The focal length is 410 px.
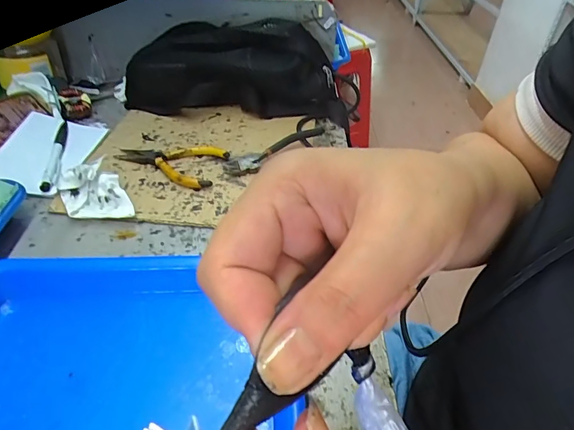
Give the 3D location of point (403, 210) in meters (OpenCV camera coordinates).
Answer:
(0.036, -0.001, 0.128)

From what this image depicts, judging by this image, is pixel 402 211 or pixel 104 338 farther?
pixel 104 338

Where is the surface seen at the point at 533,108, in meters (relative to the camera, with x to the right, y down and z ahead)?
(0.159, -0.068, 0.263)

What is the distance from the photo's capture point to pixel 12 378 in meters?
0.279

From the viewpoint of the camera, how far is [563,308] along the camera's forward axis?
0.597 ft

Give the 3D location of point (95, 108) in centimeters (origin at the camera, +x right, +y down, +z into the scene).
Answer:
(-27.2, -15.2, 58.0)

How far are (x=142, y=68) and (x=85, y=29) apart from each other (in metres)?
0.161

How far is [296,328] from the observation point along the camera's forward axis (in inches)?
4.43

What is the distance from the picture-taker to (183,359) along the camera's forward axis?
11.49 inches

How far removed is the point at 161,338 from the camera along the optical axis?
30.0cm

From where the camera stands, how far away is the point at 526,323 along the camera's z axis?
19.3 centimetres

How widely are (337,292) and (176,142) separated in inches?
16.87

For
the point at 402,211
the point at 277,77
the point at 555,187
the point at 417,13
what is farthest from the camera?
the point at 417,13

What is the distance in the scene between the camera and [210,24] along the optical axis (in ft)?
1.858

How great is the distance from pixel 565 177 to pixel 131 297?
0.292m

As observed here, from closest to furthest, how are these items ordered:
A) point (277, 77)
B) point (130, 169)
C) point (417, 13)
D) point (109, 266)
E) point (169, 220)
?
point (109, 266) < point (169, 220) < point (130, 169) < point (277, 77) < point (417, 13)

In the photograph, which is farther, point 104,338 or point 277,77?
point 277,77

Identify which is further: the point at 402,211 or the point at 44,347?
the point at 44,347

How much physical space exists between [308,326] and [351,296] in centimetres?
1.5

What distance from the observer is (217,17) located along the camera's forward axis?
1.778 ft

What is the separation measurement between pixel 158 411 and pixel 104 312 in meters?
0.089

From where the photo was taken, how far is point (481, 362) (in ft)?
0.681

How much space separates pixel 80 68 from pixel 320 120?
1.307ft
